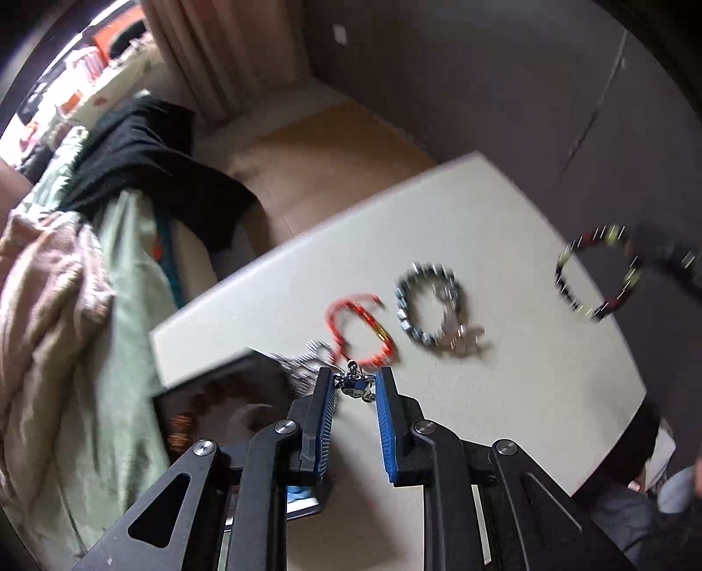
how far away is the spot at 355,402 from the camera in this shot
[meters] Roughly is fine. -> Roughly 0.21 meters from the viewpoint.
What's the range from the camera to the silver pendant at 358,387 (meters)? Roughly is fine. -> Maybe 0.12 meters.
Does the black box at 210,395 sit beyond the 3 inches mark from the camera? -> yes
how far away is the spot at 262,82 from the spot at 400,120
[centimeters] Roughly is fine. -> My estimate is 83 centimeters.
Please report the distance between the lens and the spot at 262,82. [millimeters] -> Somewhere near 1005 millimeters.
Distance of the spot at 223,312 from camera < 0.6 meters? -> yes
